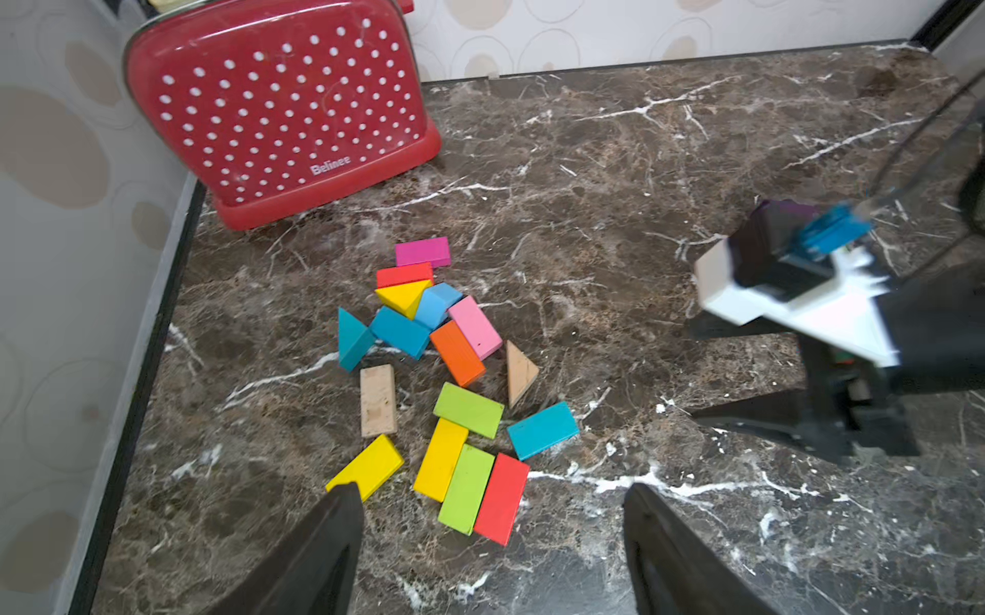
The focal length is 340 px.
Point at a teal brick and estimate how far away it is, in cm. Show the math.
Pixel: (542, 430)
Edges: (513, 445), (573, 416)
Size in pixels = √((573 − 513)² + (445 − 416)²) = 67 px
True size ≈ 5.9 cm
Distance = focal length × true size ÷ size in pixels = 340 × 5.9 ÷ 67 = 29.9 cm
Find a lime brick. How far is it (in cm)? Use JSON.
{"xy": [466, 489], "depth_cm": 29.1}
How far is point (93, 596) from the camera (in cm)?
28.2
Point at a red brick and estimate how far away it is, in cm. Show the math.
Pixel: (501, 497)
Edges: (484, 494), (519, 505)
Size in pixels = √((519 − 484)² + (505 − 494)²) = 37 px
True size ≈ 3.0 cm
Distance = focal length × true size ÷ size in pixels = 340 × 3.0 ÷ 37 = 27.6 cm
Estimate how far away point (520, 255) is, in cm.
40.2
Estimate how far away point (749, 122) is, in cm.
49.1
